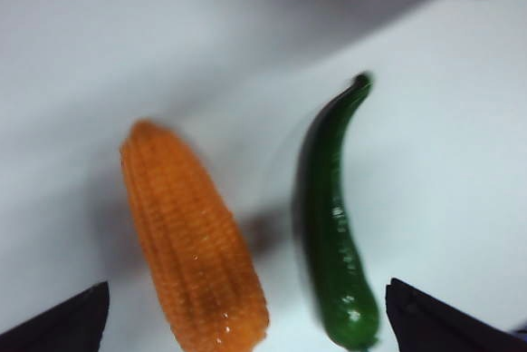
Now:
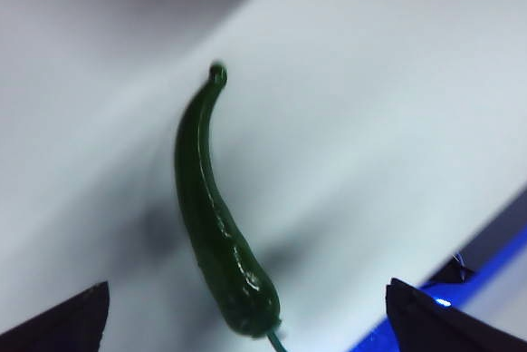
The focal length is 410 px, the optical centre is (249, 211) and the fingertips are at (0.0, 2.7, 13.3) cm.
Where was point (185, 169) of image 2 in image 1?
[319, 170]
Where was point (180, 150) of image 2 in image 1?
[316, 149]
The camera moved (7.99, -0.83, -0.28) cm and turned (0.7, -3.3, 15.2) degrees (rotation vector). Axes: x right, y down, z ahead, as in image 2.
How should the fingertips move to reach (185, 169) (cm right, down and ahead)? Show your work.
Same point in image 1: (319, 170)
Lens distortion: small
With the camera's turn undone = (319, 170) rotated by (-0.7, 3.3, -15.2) degrees = (330, 154)
Disparity in x = 330 - 185 = 145 px
Pixels from centre = 330 - 249 = 81 px
Depth = (focal length * move right - pixels from centre * move ahead) / disparity = (410 * 7.99 - 81 * (-0.28)) / 145 = (3275.9 - (-22.68)) / 145 = 3298.58 / 145 = 22.7 cm
Right of the camera = (x - centre x) * depth / focal length = (185 - 249) * 22.7 / 410 = -3.5 cm
Down from the camera = (y - centre y) * depth / focal length = (169 - 211) * 22.7 / 410 = -2.3 cm
Offset = (right, down, depth) - fingertips = (-3.5, -2.3, 22.7) - (0.0, 2.7, 13.3) = (-3.5, -5.0, 9.4) cm
Between the fingers? no
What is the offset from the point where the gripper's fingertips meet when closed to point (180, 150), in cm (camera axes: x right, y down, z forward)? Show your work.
Same point in image 1: (316, 149)
Lens distortion: small
With the camera's turn undone = (316, 149) rotated by (-0.7, 3.3, -15.2) degrees = (322, 135)
Disparity in x = 322 - 180 = 142 px
Pixels from centre = 322 - 249 = 73 px
Depth = (focal length * move right - pixels from centre * move ahead) / disparity = (410 * 7.99 - 73 * (-0.28)) / 142 = (3275.9 - (-20.44)) / 142 = 3296.34 / 142 = 23.2 cm
Right of the camera = (x - centre x) * depth / focal length = (180 - 249) * 23.2 / 410 = -3.9 cm
Down from the camera = (y - centre y) * depth / focal length = (150 - 211) * 23.2 / 410 = -3.5 cm
Offset = (right, down, depth) - fingertips = (-3.9, -3.5, 23.2) - (0.0, 2.7, 13.3) = (-3.9, -6.2, 9.9) cm
Between the fingers? no
